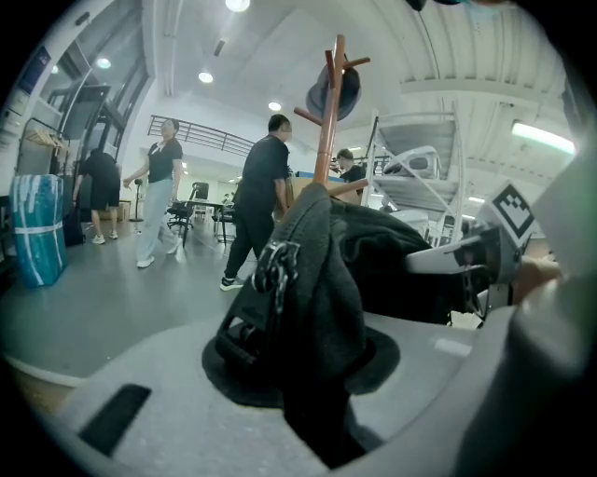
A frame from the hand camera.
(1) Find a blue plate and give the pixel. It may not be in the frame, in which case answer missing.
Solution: missing
(2) Tell me the distance between the camera and the pole @ (326, 122). In mm, please. Roughly is fine. It may not be in the frame, in which case answer missing.
Solution: Around 258 mm
(3) How far into the scene is point (193, 343), counting from the camera? In mm, please. Roughly is fine.
Solution: Around 597 mm
